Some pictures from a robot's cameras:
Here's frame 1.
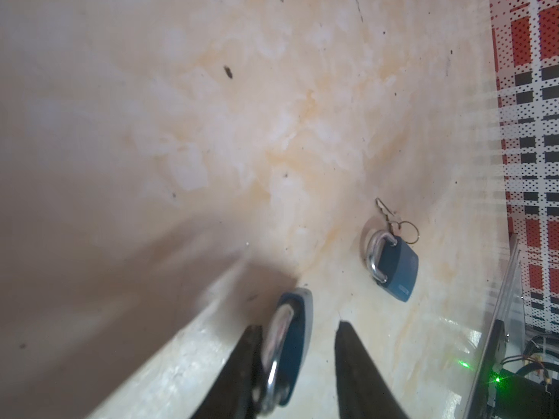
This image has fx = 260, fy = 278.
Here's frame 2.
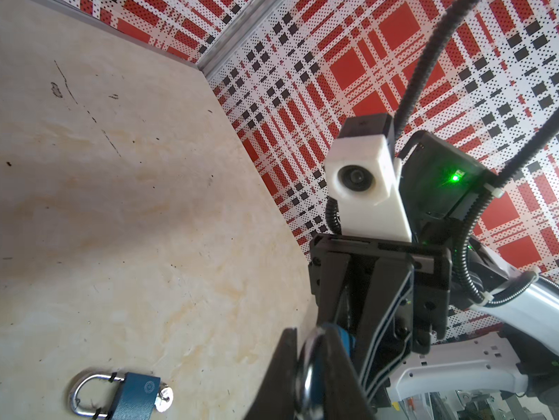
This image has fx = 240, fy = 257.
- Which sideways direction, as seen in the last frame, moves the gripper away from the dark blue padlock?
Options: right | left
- right
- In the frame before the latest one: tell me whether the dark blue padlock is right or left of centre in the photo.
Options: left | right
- right
